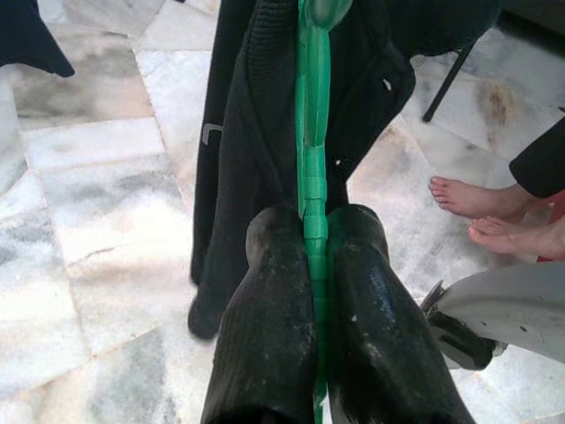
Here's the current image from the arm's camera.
Any marble floor in view? (Y/N)
Y
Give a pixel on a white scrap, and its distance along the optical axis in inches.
I don't see the white scrap anywhere in the frame.
What's the depth of the spot at (17, 114) in this frame? Report lengths in inches. Answer in a sentence.
The depth is 33.4 in.
How far off is the spot at (467, 237) from the spot at (104, 105)? Report lengths in inches. Answer in a sentence.
My estimate is 38.5 in.
